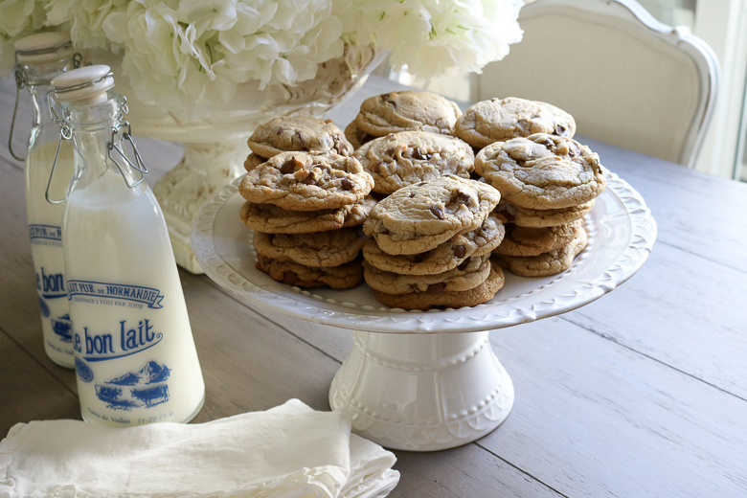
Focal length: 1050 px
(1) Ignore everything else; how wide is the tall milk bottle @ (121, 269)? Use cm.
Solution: about 6.9 centimetres
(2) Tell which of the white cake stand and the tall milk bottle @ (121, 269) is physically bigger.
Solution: the white cake stand
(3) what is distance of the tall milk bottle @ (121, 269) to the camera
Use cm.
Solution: about 68.8 centimetres
